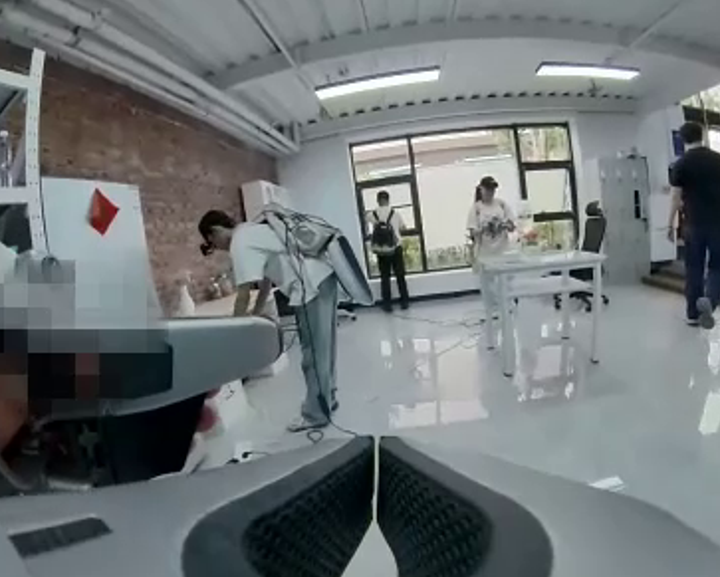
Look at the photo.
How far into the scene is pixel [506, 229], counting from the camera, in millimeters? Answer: Roughly 2856 mm.
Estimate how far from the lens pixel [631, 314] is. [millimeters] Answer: Roughly 2464 mm.
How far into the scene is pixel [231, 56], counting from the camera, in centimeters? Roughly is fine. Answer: Roughly 227 cm.
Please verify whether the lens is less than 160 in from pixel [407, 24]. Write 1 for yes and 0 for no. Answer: 1
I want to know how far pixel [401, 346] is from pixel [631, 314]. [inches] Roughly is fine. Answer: Roughly 99 in.
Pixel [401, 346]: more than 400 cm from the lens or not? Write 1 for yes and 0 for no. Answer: 0
